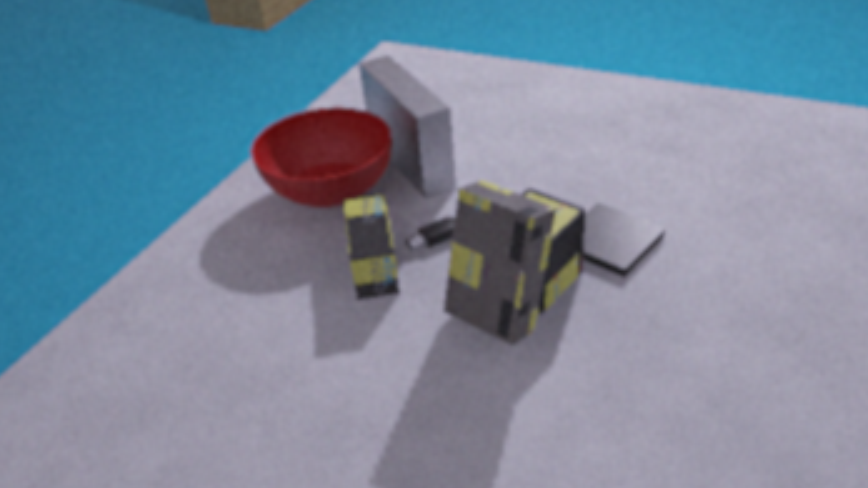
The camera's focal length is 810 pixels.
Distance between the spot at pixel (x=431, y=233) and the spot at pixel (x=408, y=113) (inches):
4
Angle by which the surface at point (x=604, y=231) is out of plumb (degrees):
90
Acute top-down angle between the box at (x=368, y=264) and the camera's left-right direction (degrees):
82
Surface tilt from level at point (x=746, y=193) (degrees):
0
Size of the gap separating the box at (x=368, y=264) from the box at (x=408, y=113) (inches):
2
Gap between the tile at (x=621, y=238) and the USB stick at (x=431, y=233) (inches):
3
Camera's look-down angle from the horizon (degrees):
38
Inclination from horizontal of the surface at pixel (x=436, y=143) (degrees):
90
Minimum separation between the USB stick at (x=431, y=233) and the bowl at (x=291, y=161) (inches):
2
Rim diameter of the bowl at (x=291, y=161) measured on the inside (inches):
4
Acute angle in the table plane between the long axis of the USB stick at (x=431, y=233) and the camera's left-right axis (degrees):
31
